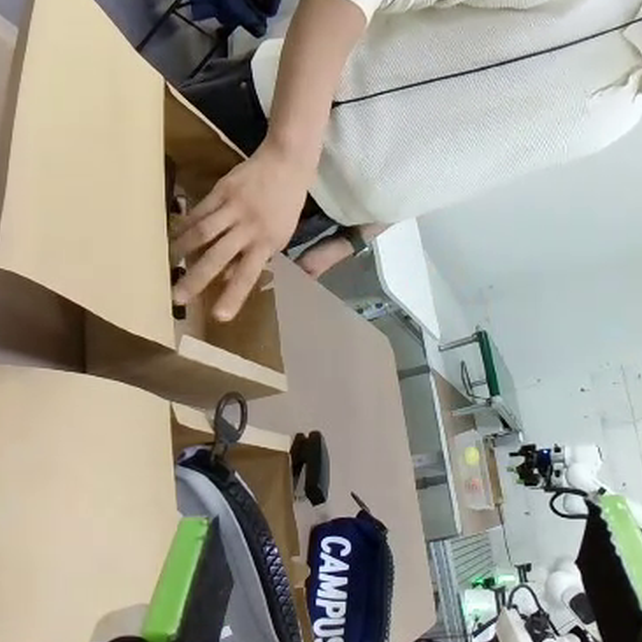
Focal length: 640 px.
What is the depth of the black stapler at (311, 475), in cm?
80.2
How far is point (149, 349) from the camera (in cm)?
43.5
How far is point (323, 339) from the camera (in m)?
0.953
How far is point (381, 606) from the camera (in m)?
0.717
